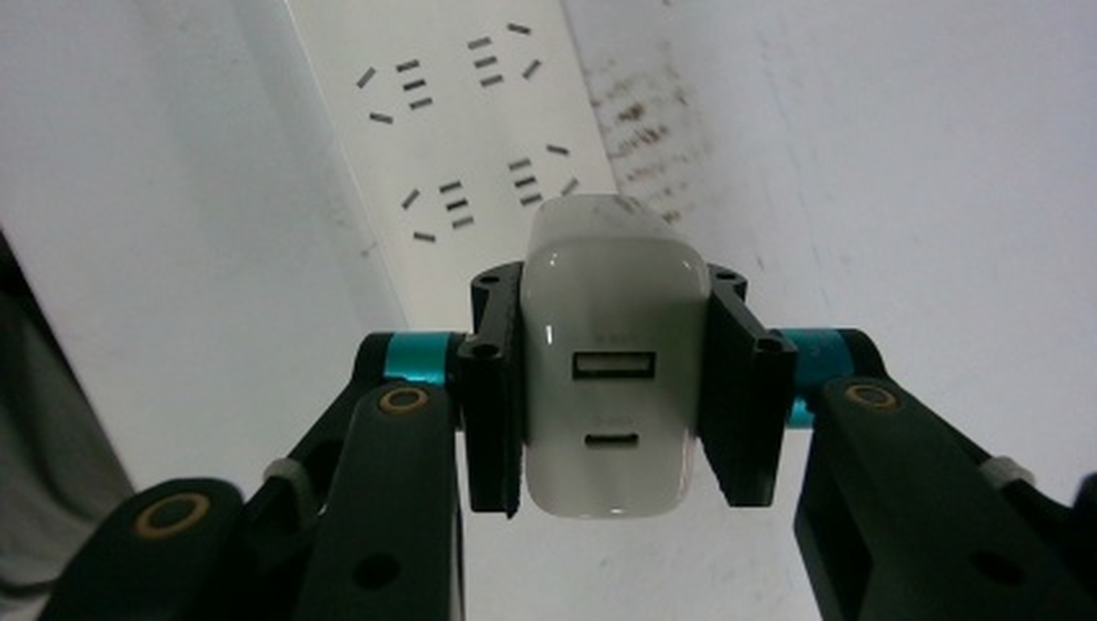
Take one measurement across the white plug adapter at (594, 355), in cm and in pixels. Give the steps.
Physical span ≈ 3.1 cm
Edge pixels: (526, 355), (702, 355)
Span in pixels = 702 − 526 = 176 px
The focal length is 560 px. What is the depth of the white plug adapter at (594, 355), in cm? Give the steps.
Distance = focal length × physical span / span in pixels = 560 × 3.1 / 176 = 9.9 cm
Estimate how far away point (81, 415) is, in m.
0.272
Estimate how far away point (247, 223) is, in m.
0.217
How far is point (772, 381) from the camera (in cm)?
8.3
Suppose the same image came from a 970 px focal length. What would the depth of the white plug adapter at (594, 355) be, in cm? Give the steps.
Distance = focal length × physical span / span in pixels = 970 × 3.1 / 176 = 17.1 cm
